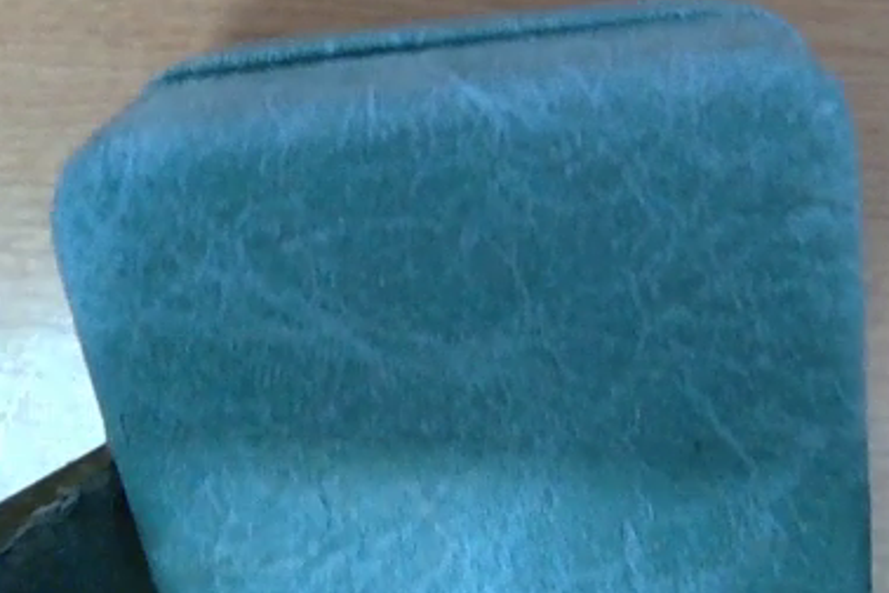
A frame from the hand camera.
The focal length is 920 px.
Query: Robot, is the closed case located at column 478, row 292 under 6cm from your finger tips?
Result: Yes
